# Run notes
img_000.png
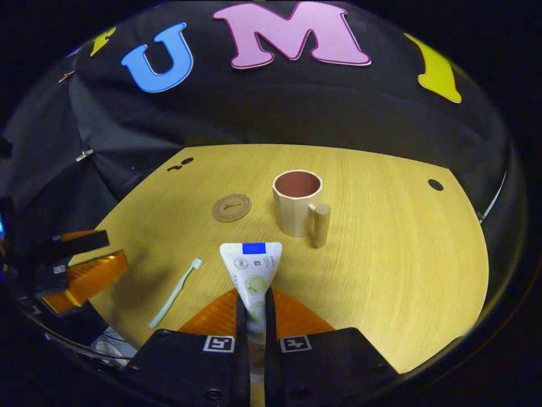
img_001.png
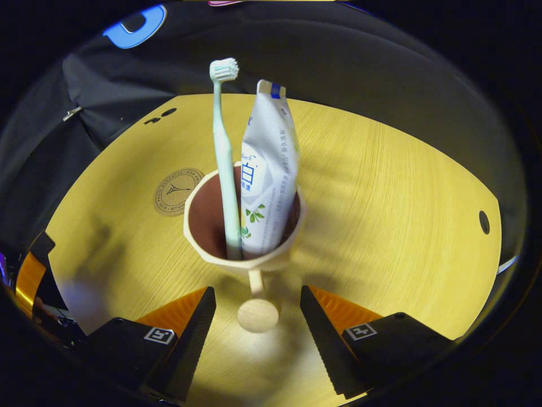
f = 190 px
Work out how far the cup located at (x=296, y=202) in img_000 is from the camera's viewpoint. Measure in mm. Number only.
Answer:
250
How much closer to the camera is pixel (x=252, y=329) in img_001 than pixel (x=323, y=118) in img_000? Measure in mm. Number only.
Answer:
399
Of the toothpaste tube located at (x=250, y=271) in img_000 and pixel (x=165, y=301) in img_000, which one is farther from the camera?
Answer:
pixel (x=165, y=301) in img_000
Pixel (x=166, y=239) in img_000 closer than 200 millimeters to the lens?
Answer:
No
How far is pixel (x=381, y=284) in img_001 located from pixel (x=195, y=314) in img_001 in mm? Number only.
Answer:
178
